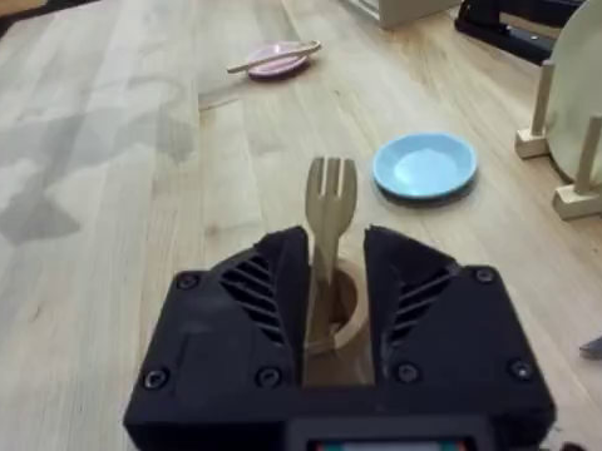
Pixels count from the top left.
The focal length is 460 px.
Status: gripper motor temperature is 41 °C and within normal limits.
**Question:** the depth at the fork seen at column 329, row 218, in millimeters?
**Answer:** Around 201 mm.

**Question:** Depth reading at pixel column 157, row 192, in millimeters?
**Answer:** Around 409 mm.

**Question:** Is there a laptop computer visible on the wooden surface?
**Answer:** No, there is no laptop computer visible on the wooden surface.

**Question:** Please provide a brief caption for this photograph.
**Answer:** Black gripper with a wooden fork above a table

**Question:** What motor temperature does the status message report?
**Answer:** 41 °C

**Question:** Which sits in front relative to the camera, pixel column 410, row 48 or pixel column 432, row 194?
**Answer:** Pixel column 432, row 194.

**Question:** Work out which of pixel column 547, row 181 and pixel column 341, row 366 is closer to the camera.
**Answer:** Pixel column 341, row 366.

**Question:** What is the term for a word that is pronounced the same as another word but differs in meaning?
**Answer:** Such a word is called a homophone.

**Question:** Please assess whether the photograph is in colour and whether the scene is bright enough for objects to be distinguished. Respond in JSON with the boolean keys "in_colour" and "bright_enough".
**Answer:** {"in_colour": true, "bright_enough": true}

